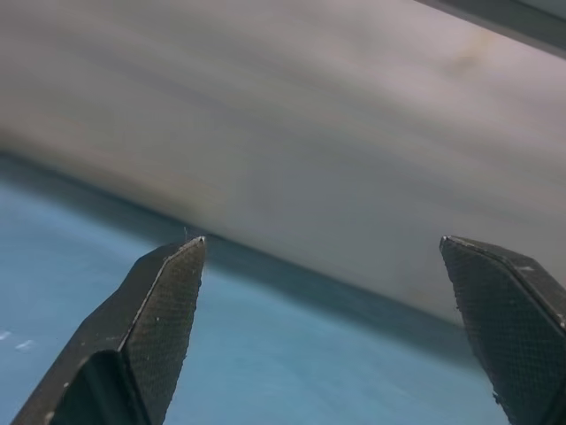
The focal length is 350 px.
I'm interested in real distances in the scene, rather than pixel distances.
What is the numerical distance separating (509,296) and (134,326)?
7.5 centimetres

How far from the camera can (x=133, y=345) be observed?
6.1 centimetres

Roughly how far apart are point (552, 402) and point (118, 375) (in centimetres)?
7.9

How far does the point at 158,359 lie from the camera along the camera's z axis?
0.231ft

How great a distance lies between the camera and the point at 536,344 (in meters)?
0.07

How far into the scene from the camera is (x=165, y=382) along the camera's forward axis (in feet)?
0.24

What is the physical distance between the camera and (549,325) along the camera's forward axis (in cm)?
6.2

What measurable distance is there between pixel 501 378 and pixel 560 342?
21mm

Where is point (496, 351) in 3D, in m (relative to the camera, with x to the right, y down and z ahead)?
(0.048, 0.031, 0.077)

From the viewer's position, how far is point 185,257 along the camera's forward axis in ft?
0.29

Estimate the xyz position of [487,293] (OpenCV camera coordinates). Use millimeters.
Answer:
(48, 19, 81)

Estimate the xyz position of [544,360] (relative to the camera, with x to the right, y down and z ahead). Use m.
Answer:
(0.048, 0.027, 0.063)

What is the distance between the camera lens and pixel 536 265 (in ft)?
0.24

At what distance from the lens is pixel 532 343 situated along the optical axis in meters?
0.07

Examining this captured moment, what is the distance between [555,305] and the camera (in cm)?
6.4
